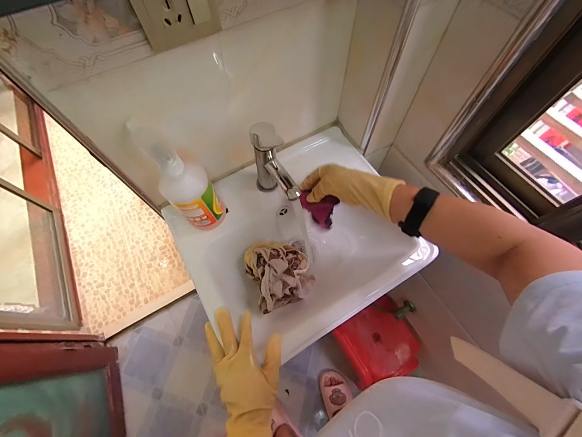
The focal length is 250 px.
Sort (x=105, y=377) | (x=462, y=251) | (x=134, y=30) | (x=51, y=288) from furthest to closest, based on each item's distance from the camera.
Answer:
(x=51, y=288) → (x=105, y=377) → (x=462, y=251) → (x=134, y=30)

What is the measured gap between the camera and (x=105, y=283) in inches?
57.81

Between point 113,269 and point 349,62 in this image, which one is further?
point 113,269

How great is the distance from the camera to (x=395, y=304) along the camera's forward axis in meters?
1.042

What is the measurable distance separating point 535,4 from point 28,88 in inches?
22.89

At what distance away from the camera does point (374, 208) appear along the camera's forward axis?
40.2 cm

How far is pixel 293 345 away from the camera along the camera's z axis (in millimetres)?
426

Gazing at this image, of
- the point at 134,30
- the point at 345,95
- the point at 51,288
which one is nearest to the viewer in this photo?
the point at 134,30

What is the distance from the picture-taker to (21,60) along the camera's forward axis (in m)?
0.249

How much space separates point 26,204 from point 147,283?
100.2 centimetres

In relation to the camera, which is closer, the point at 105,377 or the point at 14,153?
the point at 105,377

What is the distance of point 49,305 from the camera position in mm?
1361

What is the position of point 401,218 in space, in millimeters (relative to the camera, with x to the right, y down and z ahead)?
(163, 0, 375)

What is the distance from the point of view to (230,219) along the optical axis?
1.753 feet

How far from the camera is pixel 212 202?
43.0 centimetres

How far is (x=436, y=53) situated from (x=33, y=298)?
6.816ft

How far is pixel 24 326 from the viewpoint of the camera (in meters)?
1.078

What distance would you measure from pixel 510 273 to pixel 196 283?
18.04 inches

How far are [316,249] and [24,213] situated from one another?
2.045 metres

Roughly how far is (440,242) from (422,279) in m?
0.508

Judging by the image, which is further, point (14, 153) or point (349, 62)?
point (14, 153)

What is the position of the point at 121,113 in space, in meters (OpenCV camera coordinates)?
(-0.220, -0.136, 0.328)

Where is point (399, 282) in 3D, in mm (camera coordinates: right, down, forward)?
(197, 117, 461)
